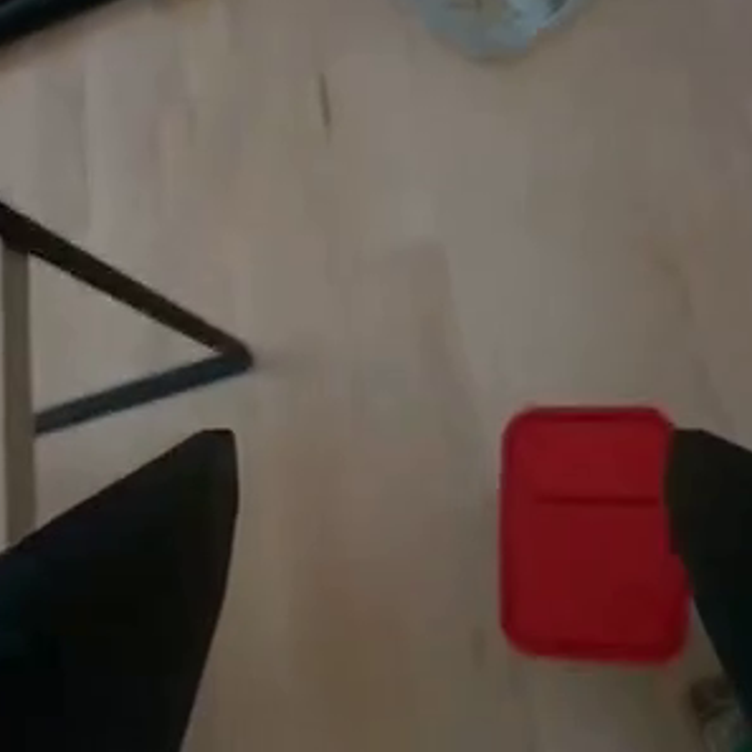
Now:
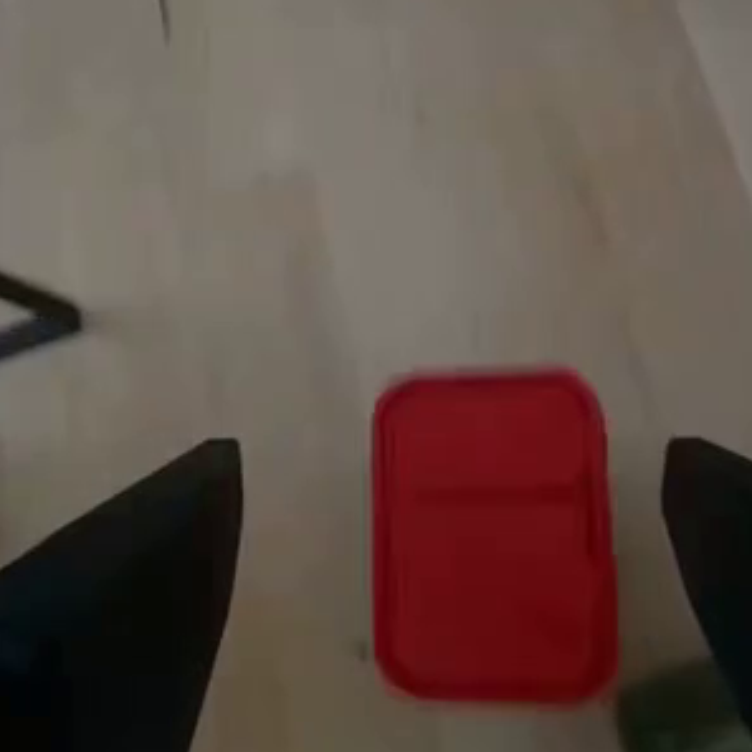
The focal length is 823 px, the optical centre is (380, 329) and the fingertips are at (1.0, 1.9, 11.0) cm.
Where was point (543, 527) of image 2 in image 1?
[634, 526]
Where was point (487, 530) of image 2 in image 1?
[590, 526]
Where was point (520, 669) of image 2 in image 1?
[612, 634]
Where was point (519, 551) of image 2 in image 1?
[614, 543]
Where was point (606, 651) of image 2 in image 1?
[680, 626]
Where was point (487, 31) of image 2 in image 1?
[594, 134]
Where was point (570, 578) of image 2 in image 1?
[654, 566]
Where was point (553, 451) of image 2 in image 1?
[642, 469]
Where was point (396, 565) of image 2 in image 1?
[519, 550]
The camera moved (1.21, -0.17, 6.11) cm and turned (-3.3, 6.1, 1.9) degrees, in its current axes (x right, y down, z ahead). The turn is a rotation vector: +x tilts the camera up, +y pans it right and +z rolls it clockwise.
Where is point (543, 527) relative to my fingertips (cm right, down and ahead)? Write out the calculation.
Same point in image 1: (634, 526)
Lens distortion: small
Without the rotation = (634, 526) rotated by (3.3, -6.1, -1.9) degrees = (544, 465)
Shift in y = 465 - 527 = -62 px
Pixels from centre = 465 - 329 = 136 px
Depth = (focal length * move down - pixels from centre * move ahead) / shift = (823 * (-0.17) - 136 * 6.11) / (-62) = (-139.91 - 830.96) / (-62) = -970.87 / (-62) = 15.7 cm
Right of the camera = (x - centre x) * depth / focal length = (543 - 380) * 15.7 / 823 = 3.1 cm
Down from the camera = (y - centre y) * depth / focal length = (527 - 329) * 15.7 / 823 = 3.8 cm
From the fingertips = (right, down, depth) - fingertips = (3.1, 3.8, 15.7) - (1.0, 1.9, 11.0) = (2.1, 1.9, 4.7) cm
Between the fingers? no
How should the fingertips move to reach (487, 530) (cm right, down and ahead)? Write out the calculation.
Same point in image 1: (590, 526)
Lens distortion: small
Without the rotation = (590, 526) rotated by (3.3, -6.1, -1.9) degrees = (502, 467)
Shift in y = 467 - 530 = -63 px
Pixels from centre = 467 - 329 = 138 px
Depth = (focal length * move down - pixels from centre * move ahead) / shift = (823 * (-0.17) - 138 * 6.11) / (-63) = (-139.91 - 843.18) / (-63) = -983.09 / (-63) = 15.6 cm
Right of the camera = (x - centre x) * depth / focal length = (487 - 380) * 15.6 / 823 = 2.0 cm
Down from the camera = (y - centre y) * depth / focal length = (530 - 329) * 15.6 / 823 = 3.8 cm
From the fingertips = (right, down, depth) - fingertips = (2.0, 3.8, 15.6) - (1.0, 1.9, 11.0) = (1.0, 1.9, 4.6) cm
Between the fingers? no
